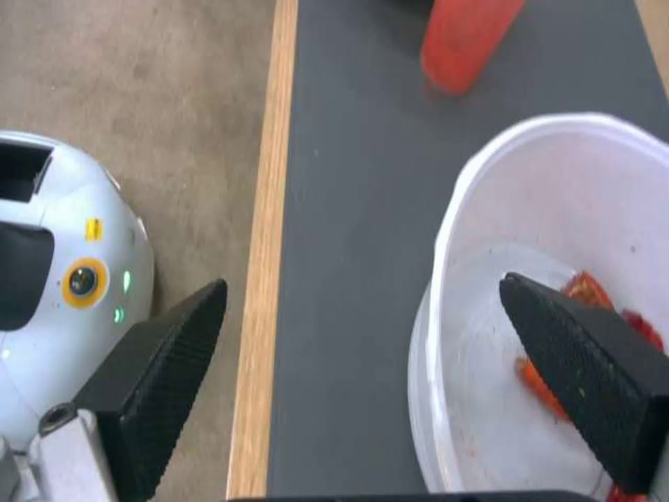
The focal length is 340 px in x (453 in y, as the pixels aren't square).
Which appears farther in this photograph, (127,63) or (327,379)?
(127,63)

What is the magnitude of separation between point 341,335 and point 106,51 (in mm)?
1400

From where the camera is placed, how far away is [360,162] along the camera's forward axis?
0.917 ft

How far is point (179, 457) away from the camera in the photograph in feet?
2.985

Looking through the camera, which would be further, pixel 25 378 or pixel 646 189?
pixel 25 378

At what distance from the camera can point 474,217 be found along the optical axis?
0.240 metres

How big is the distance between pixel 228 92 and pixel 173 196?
352 millimetres

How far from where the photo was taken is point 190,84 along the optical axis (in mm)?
1210

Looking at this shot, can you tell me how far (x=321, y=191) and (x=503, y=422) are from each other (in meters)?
0.185

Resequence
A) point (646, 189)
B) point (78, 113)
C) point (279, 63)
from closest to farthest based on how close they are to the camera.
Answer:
point (646, 189), point (279, 63), point (78, 113)

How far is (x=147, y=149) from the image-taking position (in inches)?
44.29

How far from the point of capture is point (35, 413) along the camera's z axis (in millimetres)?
683

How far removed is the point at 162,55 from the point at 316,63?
1.188m

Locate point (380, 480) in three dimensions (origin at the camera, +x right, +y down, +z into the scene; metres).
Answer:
(0.029, 0.111, 0.218)

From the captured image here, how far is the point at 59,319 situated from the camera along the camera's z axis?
70.4cm

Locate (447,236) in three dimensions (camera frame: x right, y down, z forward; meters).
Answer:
(0.057, -0.006, 0.173)

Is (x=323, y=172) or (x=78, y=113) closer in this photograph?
(x=323, y=172)

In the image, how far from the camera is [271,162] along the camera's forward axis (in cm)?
27.4

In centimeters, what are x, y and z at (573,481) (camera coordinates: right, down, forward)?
(16.7, 12.1, 23.7)

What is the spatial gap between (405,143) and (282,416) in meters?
0.191

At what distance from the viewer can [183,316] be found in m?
0.094

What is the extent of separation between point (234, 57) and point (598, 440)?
1.387 meters

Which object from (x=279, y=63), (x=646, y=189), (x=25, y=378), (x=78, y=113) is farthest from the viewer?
(x=78, y=113)
